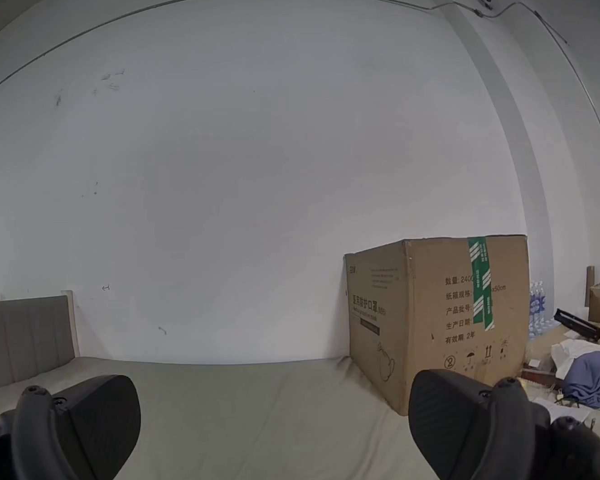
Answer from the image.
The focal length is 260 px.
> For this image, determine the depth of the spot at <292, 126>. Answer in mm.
About 1329 mm
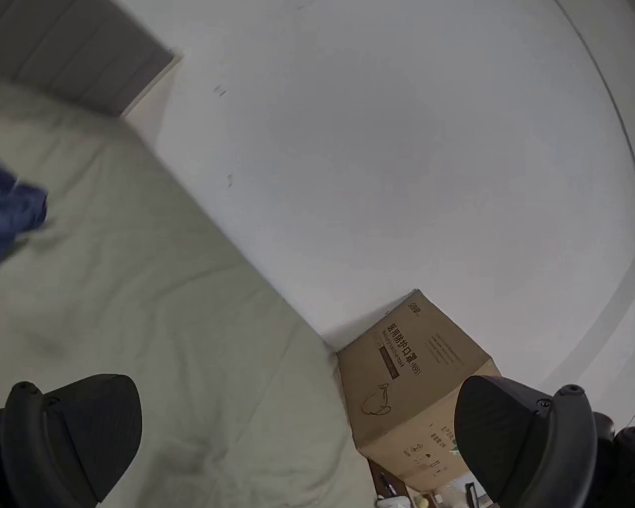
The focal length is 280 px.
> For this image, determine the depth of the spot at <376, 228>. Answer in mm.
About 1231 mm
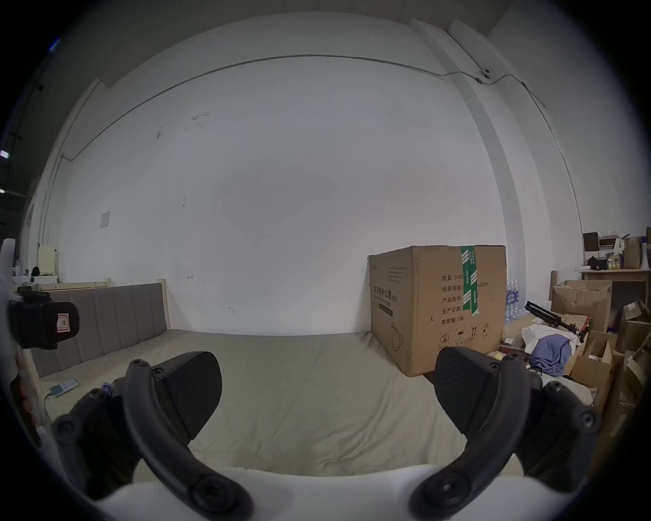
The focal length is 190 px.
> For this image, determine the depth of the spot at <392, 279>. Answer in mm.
About 838 mm
